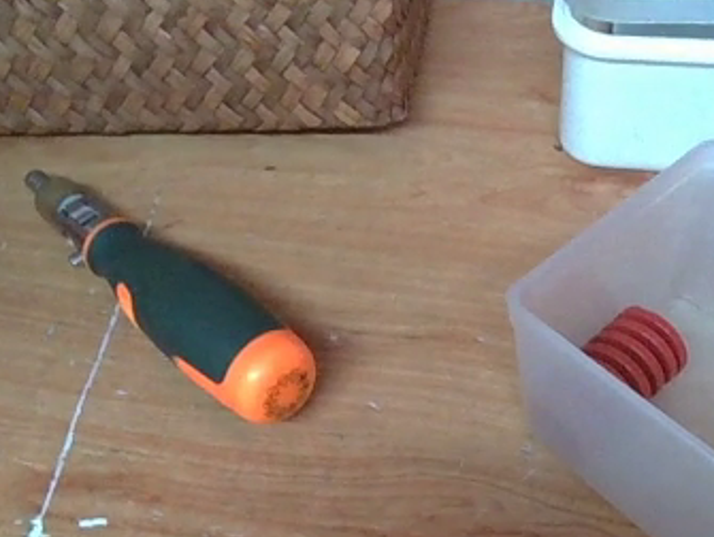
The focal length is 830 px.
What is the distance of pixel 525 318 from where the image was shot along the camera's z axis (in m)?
0.236

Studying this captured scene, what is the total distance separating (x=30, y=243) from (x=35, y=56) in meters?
0.085

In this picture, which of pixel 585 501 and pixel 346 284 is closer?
pixel 585 501

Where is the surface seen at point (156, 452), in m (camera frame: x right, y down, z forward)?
(-0.072, 0.067, 0.299)

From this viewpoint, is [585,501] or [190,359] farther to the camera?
[190,359]

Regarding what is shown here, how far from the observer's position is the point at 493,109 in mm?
418

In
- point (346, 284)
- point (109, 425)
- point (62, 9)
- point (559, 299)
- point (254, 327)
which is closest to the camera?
point (559, 299)

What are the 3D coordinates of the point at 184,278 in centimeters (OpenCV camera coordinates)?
(-6.3, 0.4, 31.0)

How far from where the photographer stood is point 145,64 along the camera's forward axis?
385 mm

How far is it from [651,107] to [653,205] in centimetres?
9.4

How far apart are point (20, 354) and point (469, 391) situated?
0.180 meters

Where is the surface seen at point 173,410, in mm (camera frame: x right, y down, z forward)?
(-68, 53, 312)

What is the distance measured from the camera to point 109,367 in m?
0.328

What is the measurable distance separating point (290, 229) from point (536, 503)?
166mm

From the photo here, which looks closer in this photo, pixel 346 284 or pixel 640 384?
pixel 640 384

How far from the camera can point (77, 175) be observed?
1.348 feet

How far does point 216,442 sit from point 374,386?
61mm

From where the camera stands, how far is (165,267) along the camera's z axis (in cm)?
31.6

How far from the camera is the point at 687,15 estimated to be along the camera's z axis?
31.3 centimetres

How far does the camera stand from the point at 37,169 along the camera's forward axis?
0.417 metres

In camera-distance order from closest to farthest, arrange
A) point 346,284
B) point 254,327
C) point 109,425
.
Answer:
point 254,327, point 109,425, point 346,284

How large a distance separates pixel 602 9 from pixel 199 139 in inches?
8.00

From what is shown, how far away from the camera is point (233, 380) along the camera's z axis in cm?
27.9
